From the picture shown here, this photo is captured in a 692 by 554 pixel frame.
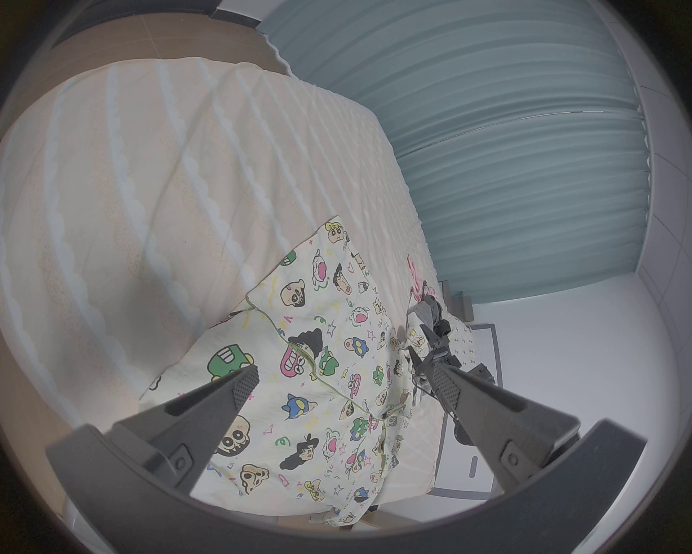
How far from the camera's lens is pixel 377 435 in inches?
13.28

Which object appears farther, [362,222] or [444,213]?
[444,213]

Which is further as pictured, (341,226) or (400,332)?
(400,332)

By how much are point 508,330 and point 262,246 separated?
208.8 cm

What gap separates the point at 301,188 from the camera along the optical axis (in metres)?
0.302

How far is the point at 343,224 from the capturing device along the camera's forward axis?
0.391 m

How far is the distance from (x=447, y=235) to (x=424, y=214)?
0.283 m

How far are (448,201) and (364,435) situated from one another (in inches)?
60.83

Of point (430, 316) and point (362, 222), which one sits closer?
point (362, 222)

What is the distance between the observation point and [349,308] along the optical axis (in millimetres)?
347

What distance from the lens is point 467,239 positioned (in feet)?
4.695

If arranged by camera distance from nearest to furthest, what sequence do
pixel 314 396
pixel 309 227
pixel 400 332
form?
1. pixel 314 396
2. pixel 309 227
3. pixel 400 332

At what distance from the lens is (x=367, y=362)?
14.21 inches

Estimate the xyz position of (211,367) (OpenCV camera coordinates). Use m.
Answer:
(-0.125, 0.084, 0.141)

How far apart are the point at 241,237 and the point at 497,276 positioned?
6.874ft

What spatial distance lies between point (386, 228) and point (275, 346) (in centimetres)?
52.2

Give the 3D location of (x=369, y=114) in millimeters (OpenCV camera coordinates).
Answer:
(137, -909, 835)

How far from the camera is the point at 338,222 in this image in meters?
0.368

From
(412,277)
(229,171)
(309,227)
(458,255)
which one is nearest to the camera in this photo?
(229,171)

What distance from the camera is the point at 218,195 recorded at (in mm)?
180

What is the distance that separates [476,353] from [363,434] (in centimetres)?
160.9

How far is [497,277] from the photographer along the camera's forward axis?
1.539 metres

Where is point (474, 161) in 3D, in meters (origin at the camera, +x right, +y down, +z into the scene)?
(0.917, -0.819, 1.026)
